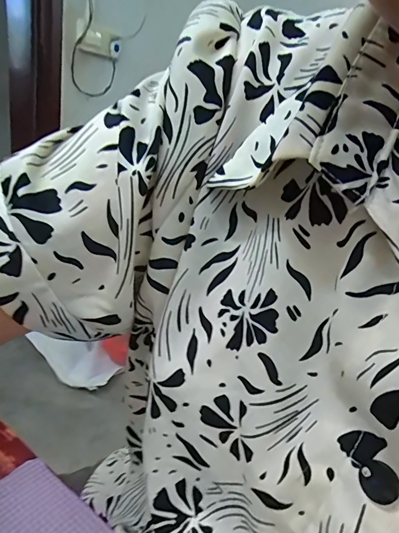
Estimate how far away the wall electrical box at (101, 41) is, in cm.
128.1
